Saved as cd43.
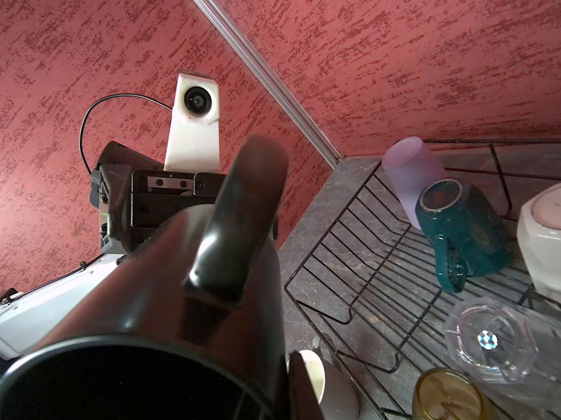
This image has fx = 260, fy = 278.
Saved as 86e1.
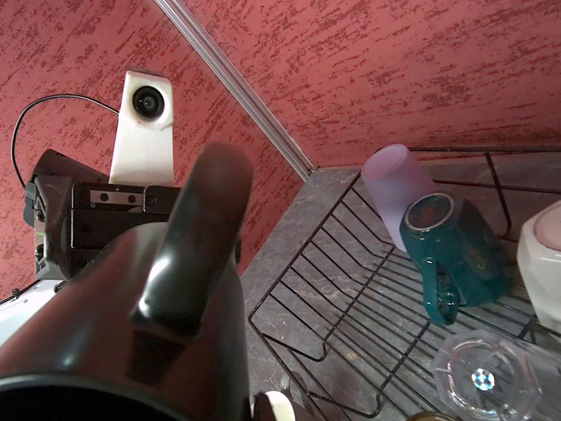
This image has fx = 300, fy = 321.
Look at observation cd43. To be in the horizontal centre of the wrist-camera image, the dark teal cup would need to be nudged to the left.
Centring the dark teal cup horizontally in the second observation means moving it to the left.
